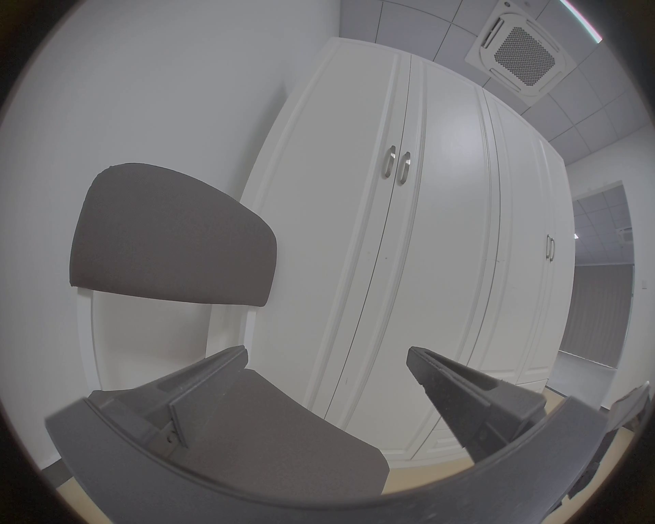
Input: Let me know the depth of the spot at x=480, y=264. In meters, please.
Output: 0.429
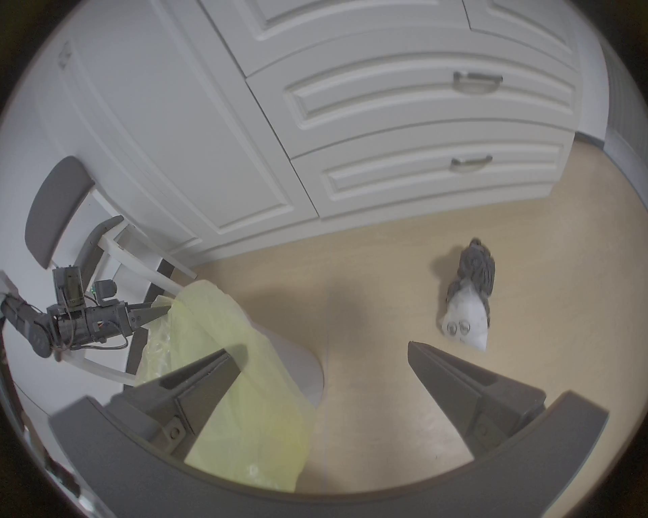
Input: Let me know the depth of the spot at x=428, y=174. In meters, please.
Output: 0.342
